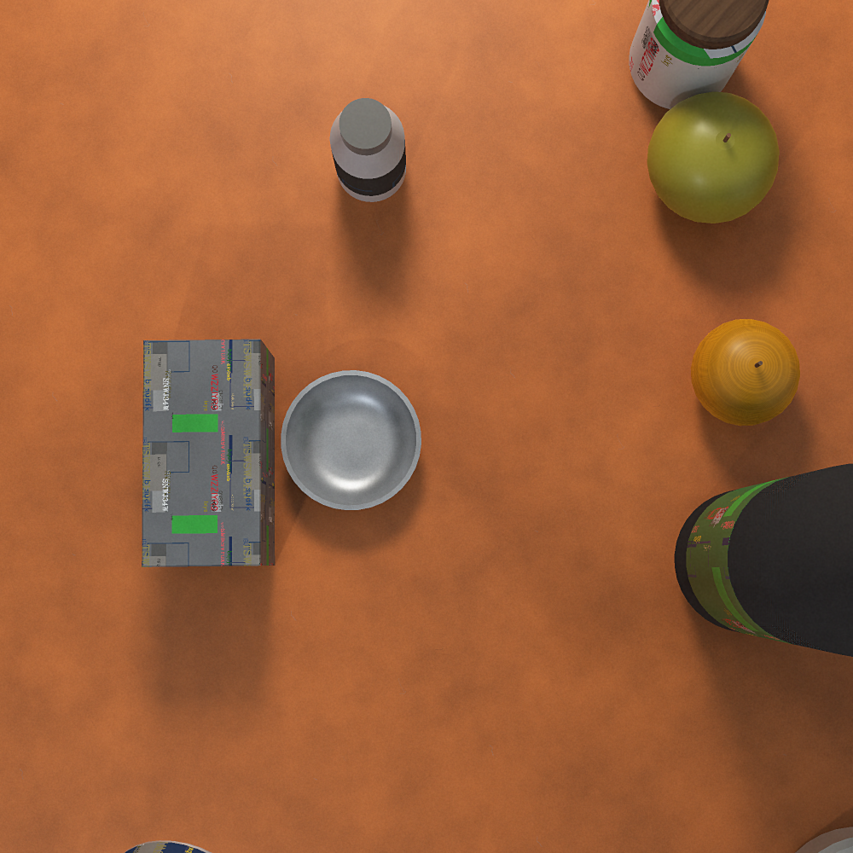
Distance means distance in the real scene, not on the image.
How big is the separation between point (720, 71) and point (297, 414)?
0.325m

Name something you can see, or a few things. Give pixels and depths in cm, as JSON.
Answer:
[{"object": "box", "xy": [208, 453], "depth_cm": 80.3}]

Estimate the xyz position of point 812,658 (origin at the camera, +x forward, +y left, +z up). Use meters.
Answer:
(0.867, -0.237, -0.142)

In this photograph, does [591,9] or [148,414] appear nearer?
[148,414]

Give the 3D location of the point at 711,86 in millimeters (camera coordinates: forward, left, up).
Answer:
(856, -173, 206)

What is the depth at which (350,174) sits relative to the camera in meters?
0.841

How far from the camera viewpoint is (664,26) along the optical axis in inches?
31.57

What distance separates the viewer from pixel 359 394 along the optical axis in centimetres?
87.6

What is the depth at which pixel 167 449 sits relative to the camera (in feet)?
2.635

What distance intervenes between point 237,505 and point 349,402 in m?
0.115

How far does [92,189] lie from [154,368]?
0.157m

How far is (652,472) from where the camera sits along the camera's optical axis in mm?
878

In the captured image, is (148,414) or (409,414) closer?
(148,414)

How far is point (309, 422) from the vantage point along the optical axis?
2.870 feet

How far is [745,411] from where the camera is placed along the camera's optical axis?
2.735 feet

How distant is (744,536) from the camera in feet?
2.255

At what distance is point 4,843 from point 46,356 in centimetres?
29.9

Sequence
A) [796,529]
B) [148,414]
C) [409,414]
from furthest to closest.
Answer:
[409,414] > [148,414] > [796,529]
